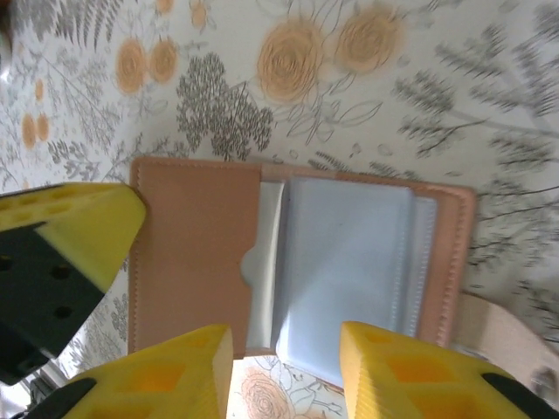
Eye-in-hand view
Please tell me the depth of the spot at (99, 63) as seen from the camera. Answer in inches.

11.1

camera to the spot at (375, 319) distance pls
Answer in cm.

15.2

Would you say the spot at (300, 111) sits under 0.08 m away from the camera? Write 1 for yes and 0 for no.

0

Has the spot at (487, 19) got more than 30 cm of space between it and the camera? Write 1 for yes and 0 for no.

0

